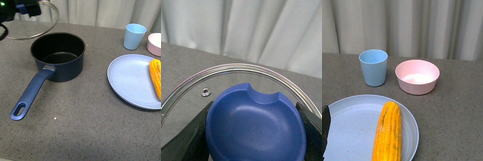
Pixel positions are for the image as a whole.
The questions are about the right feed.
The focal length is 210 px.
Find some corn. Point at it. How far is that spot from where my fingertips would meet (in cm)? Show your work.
Where the fingertips would meet: pixel (411, 110), depth: about 10.0 cm
Corn: pixel (388, 138), depth: about 36.7 cm
Forward = object depth - fingertip depth = 36.7 - 10.0 = 26.7 cm
Right of the fingertips: about -1.9 cm
Down from the fingertips: about 10.8 cm
Straight-line distance = sqrt(forward^2 + right^2 + down^2) = sqrt(26.7^2 + (-1.9)^2 + 10.8^2) = 28.9 cm
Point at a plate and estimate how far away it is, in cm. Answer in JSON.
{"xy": [350, 130], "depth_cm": 43.6}
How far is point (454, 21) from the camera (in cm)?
67.4
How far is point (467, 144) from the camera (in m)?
0.41
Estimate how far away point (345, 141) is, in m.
0.41
